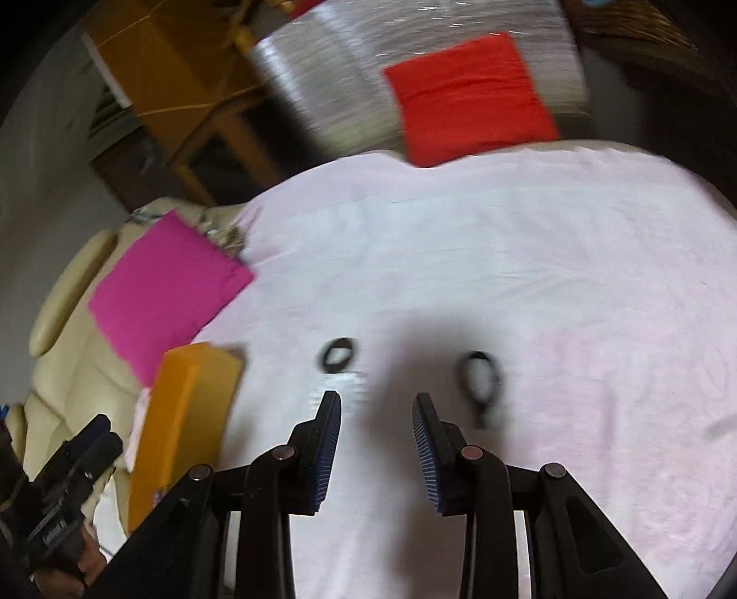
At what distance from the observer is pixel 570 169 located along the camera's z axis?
1.061 feet

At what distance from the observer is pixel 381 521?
179 mm

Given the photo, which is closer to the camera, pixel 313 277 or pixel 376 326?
pixel 376 326

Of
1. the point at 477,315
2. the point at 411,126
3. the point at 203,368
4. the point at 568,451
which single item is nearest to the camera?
the point at 568,451

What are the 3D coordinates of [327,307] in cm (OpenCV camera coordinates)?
(-5.9, -2.3, 36.9)

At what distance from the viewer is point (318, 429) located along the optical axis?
0.092 m

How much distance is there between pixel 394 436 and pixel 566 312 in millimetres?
184

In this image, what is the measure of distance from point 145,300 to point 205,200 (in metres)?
0.661

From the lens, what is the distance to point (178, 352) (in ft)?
1.317

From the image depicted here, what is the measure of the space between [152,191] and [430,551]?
1.540m

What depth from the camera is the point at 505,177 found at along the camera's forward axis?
0.380m

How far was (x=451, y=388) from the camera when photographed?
22.2 cm

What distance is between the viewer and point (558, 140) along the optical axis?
46.7 centimetres

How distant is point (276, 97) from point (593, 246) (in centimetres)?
107.4

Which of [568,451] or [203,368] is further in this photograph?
[203,368]

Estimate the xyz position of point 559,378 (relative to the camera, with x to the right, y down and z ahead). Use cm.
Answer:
(14.3, 4.1, 18.0)

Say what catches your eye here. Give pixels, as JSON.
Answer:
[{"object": "beige sofa", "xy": [59, 369]}, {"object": "black band", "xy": [481, 380]}, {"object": "black ring", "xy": [337, 354]}]

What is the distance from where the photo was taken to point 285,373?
33.0 cm
